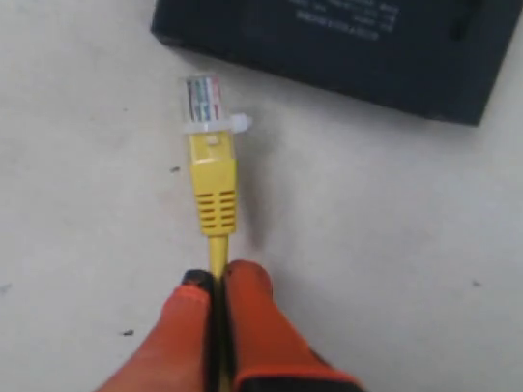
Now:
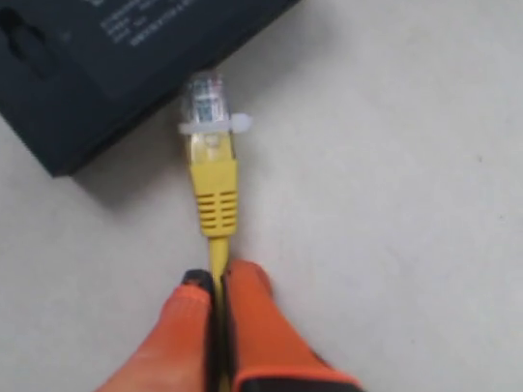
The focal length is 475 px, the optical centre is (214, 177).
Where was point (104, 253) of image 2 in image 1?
[353, 200]
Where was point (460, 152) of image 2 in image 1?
out of view
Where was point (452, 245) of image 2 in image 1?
out of view
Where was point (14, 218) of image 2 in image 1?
[273, 188]
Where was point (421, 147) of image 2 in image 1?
out of view
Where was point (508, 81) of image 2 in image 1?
out of view
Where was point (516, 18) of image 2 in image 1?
out of view
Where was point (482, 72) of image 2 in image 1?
out of view
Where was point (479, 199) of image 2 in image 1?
out of view
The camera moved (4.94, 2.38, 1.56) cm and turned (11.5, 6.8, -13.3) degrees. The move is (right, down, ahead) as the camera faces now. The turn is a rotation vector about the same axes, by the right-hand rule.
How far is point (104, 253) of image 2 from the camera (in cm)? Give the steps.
Same point in image 1: (353, 200)
Lens distortion: small
With the camera's turn undone = (353, 200) rotated by (-11.5, -6.8, 13.3) degrees = (278, 321)
Shift in x = 278 − 104 = 174 px
Pixels from centre = 278 − 214 = 64 px
Depth = (focal length × move right − pixels from centre × move ahead) / shift = (475 × 4.94 − 64 × 1.56) / 174 = (2346.5 − 99.84) / 174 = 2246.66 / 174 = 12.9 cm
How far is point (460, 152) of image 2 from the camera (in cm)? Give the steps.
Same point in image 1: out of view, so can't triangulate
Depth by eye ≈ 14.7 cm
